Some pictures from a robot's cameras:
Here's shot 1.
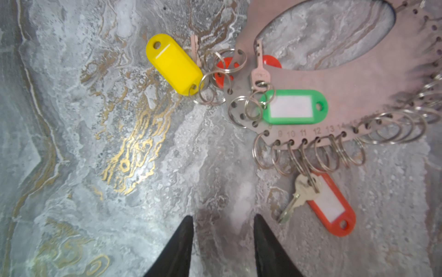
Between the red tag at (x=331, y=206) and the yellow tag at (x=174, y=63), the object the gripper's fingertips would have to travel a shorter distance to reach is the red tag.
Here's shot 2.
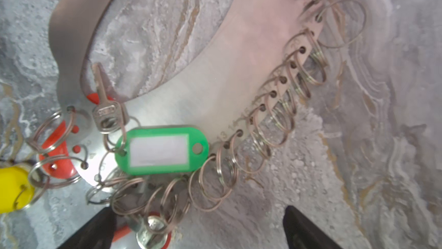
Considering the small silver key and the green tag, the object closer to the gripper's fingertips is the green tag.
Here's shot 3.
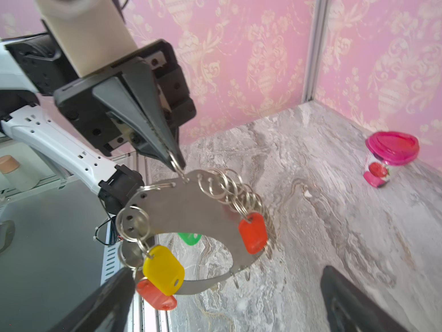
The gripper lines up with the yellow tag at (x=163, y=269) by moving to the left.
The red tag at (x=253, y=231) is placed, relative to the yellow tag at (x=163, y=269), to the right in this shot.
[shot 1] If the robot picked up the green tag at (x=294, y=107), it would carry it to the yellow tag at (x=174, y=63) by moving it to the left in the frame.
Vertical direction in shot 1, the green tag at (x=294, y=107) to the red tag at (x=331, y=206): down.
